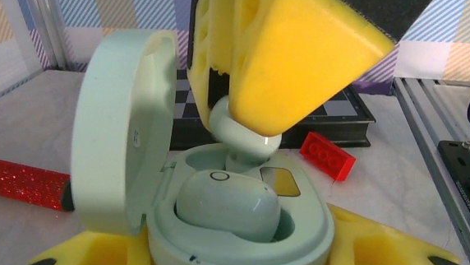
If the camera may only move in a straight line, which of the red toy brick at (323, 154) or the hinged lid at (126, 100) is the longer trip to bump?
the red toy brick

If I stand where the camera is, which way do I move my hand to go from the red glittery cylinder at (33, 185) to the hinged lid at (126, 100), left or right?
right

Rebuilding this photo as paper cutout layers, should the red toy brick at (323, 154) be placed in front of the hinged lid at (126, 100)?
no

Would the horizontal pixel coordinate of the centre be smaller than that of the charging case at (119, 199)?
no

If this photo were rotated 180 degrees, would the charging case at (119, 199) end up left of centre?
no

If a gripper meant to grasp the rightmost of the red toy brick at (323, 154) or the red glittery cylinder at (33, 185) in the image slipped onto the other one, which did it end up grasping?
the red glittery cylinder

